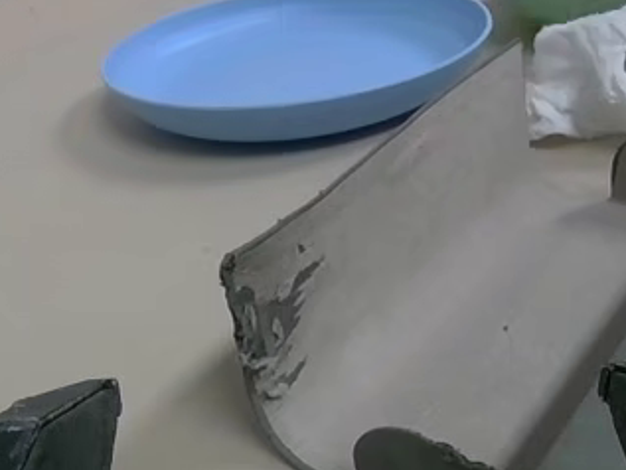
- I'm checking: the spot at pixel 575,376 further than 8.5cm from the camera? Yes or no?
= yes
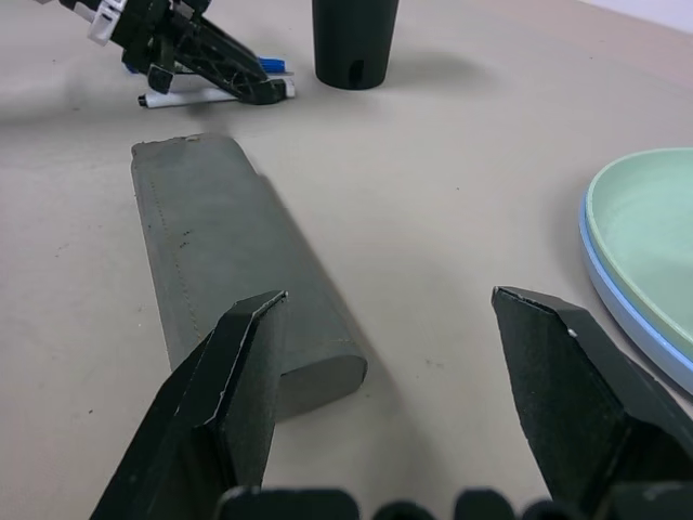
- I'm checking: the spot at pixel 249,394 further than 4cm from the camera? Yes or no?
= yes
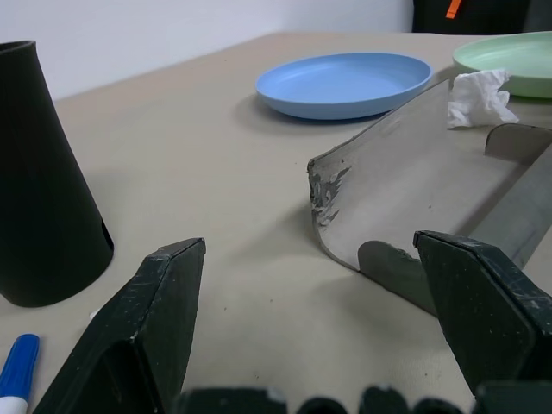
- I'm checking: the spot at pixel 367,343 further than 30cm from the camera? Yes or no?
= no
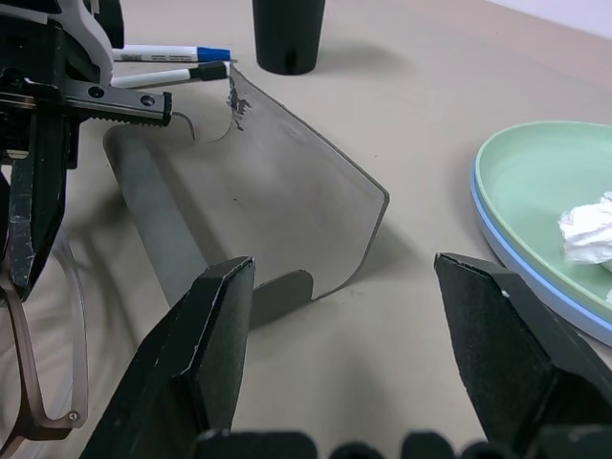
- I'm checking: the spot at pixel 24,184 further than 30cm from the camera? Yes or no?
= no
